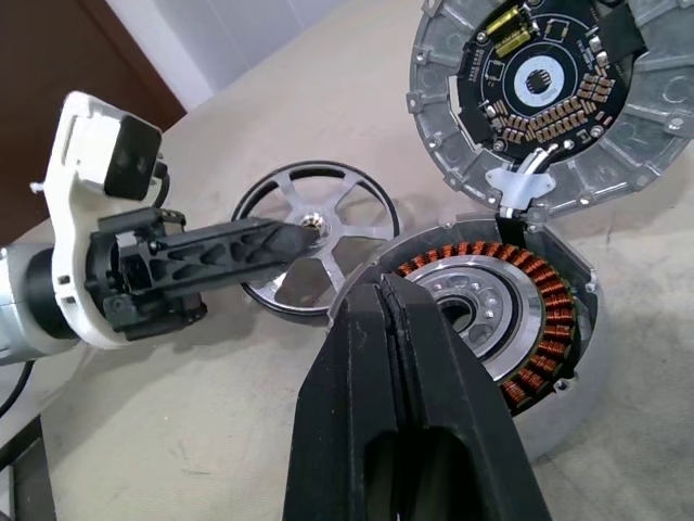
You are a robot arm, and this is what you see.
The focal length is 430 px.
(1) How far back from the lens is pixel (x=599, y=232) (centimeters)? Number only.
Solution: 16.5
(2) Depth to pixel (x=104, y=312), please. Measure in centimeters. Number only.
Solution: 18.3
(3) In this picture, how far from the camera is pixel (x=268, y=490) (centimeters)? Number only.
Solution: 16.1
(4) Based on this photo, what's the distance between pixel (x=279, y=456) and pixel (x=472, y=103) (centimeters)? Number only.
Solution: 15.2
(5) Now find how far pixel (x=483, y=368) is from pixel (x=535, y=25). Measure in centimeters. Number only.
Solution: 11.5
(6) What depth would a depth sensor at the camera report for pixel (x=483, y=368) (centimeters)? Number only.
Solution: 6.8
